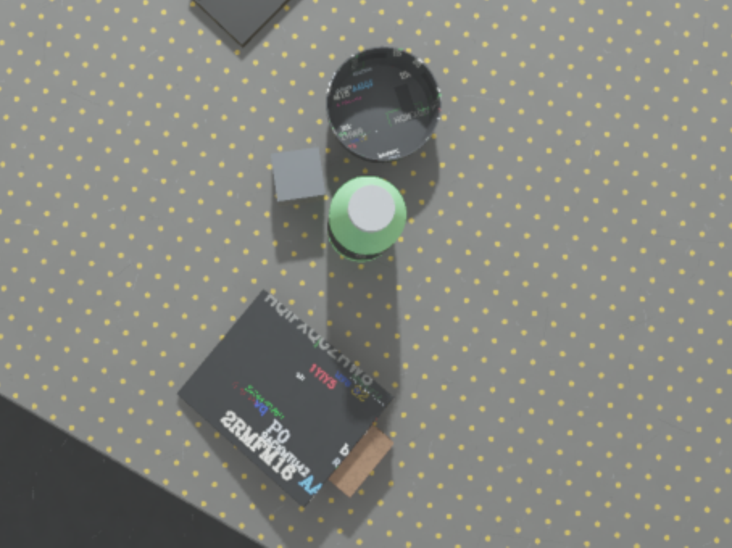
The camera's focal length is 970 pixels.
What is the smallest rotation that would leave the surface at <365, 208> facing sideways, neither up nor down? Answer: 90°.
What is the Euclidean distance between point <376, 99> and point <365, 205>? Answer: 6 inches.
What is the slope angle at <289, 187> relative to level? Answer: 0°.
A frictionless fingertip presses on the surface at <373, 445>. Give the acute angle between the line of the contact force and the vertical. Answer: 0°.
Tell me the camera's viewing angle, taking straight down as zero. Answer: 5°.
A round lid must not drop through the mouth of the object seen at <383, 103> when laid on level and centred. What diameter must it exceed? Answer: 3 inches.
